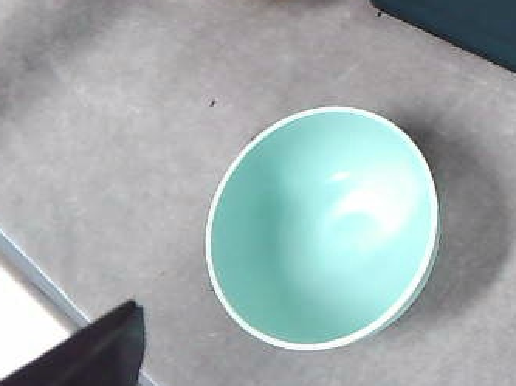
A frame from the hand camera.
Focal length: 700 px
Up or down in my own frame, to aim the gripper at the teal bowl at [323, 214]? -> down
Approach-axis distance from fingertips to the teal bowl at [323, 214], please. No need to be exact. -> 10 in
